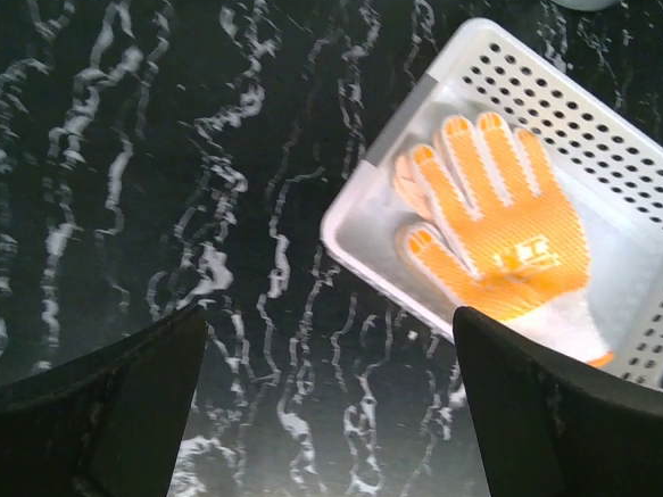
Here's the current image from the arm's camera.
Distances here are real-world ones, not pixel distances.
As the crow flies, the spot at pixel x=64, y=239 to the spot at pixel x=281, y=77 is 0.225 m.
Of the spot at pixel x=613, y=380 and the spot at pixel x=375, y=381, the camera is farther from the spot at pixel x=375, y=381.
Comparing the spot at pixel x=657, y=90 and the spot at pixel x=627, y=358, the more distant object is the spot at pixel x=657, y=90.
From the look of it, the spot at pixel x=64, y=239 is 0.356 m from the camera.
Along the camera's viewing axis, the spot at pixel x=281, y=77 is 0.393 m out.
